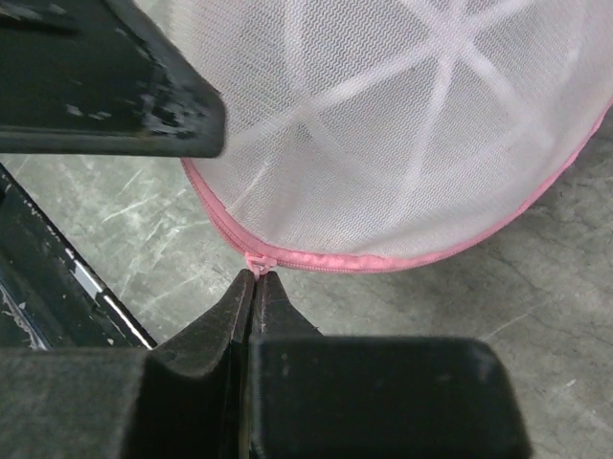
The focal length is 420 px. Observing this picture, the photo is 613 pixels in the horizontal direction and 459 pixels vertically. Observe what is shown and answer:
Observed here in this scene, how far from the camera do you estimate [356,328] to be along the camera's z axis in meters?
0.22

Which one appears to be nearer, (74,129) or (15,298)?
(74,129)

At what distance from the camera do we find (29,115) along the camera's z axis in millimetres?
72

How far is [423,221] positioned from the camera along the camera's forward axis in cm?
13.6

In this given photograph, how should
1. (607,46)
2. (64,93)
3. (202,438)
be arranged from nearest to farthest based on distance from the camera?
1. (202,438)
2. (64,93)
3. (607,46)

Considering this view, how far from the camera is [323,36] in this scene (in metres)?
0.11

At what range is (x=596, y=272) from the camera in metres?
0.19

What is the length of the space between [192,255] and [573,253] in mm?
202

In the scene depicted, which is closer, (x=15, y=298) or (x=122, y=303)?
(x=122, y=303)

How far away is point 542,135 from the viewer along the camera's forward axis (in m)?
0.14

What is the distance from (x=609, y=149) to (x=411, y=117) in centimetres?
12.9

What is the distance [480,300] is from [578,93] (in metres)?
0.10

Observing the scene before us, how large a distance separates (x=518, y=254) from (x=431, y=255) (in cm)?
8.3

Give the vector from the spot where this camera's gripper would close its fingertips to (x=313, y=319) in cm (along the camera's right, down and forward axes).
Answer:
(2.0, 3.1, 8.0)

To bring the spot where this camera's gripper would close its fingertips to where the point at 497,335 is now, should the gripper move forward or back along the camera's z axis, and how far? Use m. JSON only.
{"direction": "forward", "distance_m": 0.052}

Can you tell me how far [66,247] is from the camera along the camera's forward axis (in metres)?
0.29

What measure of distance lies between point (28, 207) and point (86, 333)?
0.12m

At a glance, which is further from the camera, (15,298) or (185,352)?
(15,298)

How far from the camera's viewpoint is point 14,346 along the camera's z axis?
0.29 metres

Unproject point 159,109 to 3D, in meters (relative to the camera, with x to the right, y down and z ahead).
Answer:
(-0.030, -0.025, 0.082)

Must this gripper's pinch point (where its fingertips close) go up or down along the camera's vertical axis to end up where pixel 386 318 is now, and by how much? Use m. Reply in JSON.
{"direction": "down", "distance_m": 0.028}

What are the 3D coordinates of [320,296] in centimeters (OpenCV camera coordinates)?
(0.7, 3.7, 22.9)

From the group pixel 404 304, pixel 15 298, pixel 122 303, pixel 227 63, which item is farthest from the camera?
pixel 15 298

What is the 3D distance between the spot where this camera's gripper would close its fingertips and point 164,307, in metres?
0.14

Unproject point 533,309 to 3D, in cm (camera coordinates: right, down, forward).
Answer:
(10.3, 3.7, 19.7)

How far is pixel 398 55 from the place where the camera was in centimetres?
11.7

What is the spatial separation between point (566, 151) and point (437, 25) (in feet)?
0.21
